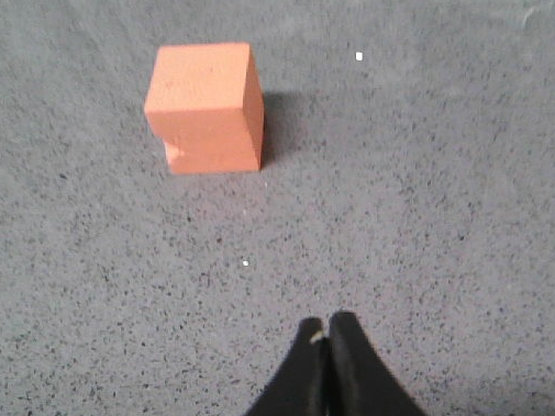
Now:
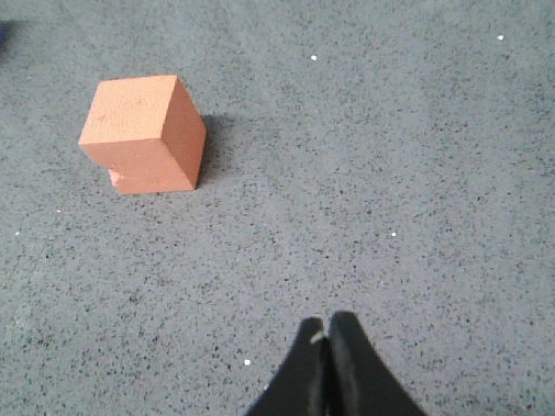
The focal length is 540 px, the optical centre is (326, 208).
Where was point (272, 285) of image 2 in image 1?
[102, 332]
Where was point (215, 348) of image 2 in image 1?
[28, 413]
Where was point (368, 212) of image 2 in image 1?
[218, 240]
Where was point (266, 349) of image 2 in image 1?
[90, 409]
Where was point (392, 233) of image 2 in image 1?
[243, 262]
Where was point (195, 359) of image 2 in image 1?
out of view
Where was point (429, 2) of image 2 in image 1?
[288, 18]
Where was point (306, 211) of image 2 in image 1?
[147, 242]
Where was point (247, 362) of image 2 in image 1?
out of view
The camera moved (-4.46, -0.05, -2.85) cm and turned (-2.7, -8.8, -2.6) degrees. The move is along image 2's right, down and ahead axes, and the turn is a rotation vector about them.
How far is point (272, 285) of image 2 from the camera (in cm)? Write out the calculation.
Same point in image 1: (102, 332)
Lens distortion: small
Corrected for the turn = (102, 332) rotated by (2.7, 8.8, 2.6) degrees = (191, 292)
Parallax in x = 191 − 272 = -81 px
Pixels from centre = 191 − 326 = -135 px
Depth = (focal length × move right − pixels from centre × move ahead) / parallax = (540 × (-4.46) − (-135) × (-2.85)) / (-81) = (-2408.4 − 384.75) / (-81) = -2793.15 / (-81) = 34.5 cm
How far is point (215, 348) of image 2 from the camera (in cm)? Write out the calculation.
Same point in image 1: (28, 413)
Lens distortion: small
Corrected for the turn = (28, 413) rotated by (2.7, 8.8, 2.6) degrees = (125, 361)
Parallax in x = 125 − 215 = -90 px
Pixels from centre = 125 − 326 = -201 px
Depth = (focal length × move right − pixels from centre × move ahead) / parallax = (540 × (-4.46) − (-201) × (-2.85)) / (-90) = (-2408.4 − 572.85) / (-90) = -2981.25 / (-90) = 33.1 cm
